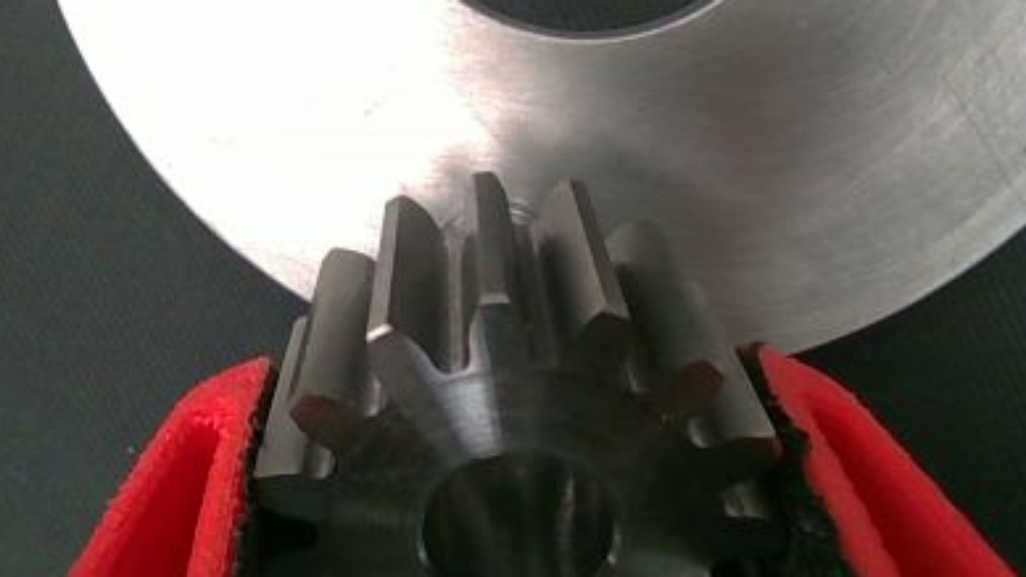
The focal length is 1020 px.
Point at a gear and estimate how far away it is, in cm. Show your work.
Pixel: (520, 438)
Opposite edges: (259, 454), (773, 439)
Size in pixels = √((773 − 259)² + (454 − 439)²) = 514 px
Real size ≈ 4.0 cm
Distance from the camera = focal length × real size / size in pixels = 1020 × 4.0 / 514 = 7.9 cm
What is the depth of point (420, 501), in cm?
7.9
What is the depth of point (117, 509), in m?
0.08
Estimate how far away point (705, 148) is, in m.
0.12
